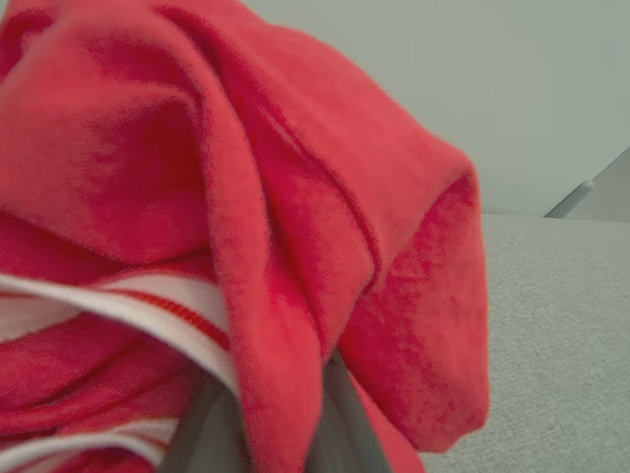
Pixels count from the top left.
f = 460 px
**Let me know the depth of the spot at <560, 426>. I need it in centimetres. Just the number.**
26.5

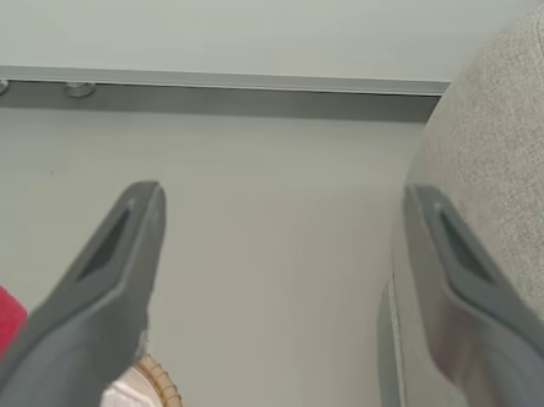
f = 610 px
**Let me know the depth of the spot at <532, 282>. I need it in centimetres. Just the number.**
24.9

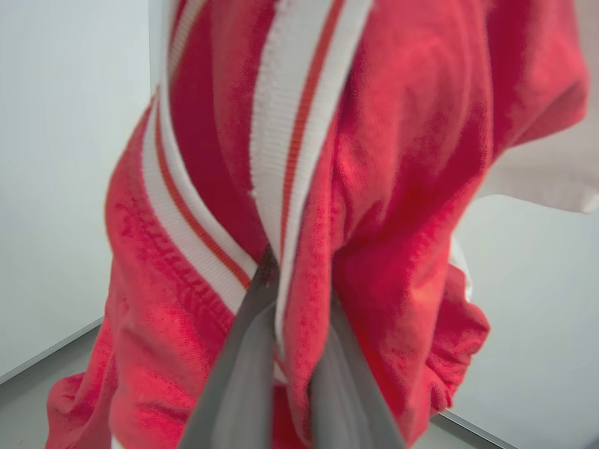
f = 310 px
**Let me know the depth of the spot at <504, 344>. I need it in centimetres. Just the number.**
54.3

